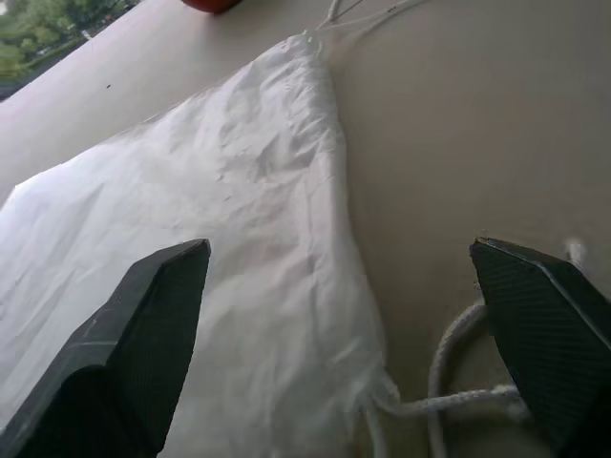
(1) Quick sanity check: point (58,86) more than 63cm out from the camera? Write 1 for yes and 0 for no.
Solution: 0
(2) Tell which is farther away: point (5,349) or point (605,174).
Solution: point (5,349)
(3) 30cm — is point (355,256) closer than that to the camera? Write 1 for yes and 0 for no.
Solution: 1
